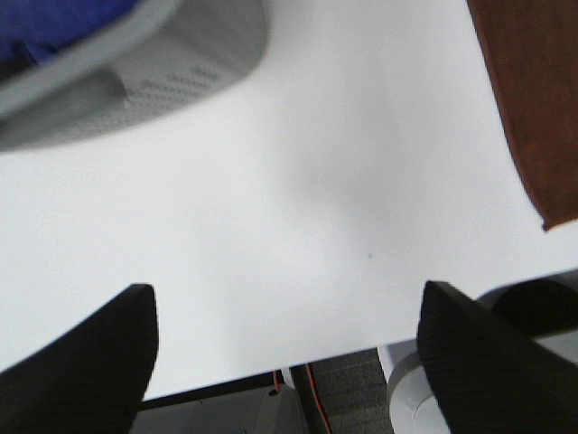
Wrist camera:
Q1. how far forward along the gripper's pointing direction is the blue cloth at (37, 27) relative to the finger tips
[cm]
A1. about 17.5 centimetres

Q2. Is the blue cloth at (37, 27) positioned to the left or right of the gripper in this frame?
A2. left

